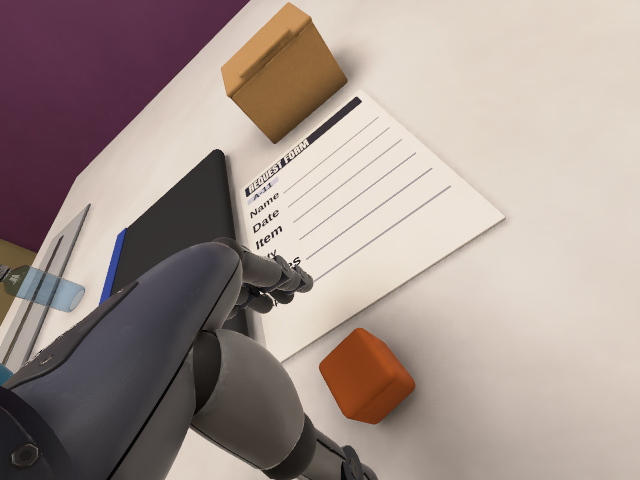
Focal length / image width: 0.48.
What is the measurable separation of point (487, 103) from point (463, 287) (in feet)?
0.58

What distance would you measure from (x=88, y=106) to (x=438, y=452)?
2.42 meters

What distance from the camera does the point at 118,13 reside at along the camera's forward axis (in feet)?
5.47

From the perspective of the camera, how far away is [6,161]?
1.97 meters

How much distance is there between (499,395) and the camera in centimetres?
17.7

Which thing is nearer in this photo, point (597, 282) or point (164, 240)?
point (597, 282)

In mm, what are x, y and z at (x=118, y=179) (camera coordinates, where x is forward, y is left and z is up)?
(952, 598, 179)

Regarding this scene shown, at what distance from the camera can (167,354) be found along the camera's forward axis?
0.259ft

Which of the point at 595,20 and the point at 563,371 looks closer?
the point at 563,371

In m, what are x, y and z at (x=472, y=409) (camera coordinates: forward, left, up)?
(0.181, -0.086, -0.096)

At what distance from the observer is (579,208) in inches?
7.94

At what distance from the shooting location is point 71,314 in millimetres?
614

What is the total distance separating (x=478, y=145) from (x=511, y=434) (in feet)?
0.69

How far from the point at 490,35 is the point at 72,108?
2.32 metres

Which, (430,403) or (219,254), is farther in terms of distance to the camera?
(430,403)

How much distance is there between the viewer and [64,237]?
0.93 metres

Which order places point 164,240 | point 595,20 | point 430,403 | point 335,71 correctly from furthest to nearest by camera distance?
point 164,240
point 335,71
point 595,20
point 430,403

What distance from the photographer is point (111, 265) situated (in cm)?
54.6

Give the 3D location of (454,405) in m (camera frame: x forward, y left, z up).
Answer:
(0.187, -0.078, -0.096)

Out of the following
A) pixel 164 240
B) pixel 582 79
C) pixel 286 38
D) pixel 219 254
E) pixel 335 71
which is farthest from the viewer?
pixel 164 240

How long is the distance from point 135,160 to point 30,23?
1.40 meters

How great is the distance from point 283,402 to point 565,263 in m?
0.19

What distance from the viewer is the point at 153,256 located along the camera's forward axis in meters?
0.47
